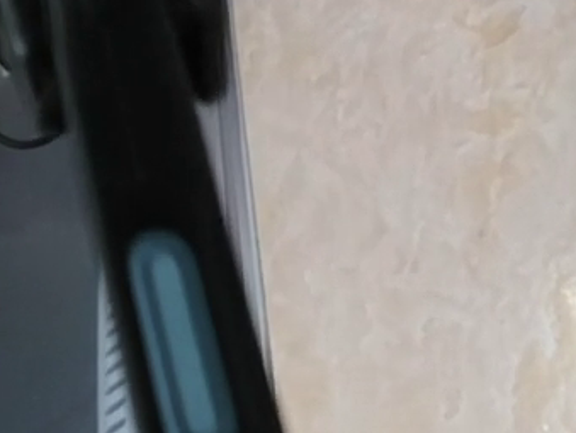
The camera is separated from the spot at 461,121 by 31.0 centimetres.
The range from the camera to the spot at 267,179 is 39.4 centimetres.
Seen from the camera, the spot at 529,269 lies at a depth of 26.5 centimetres.
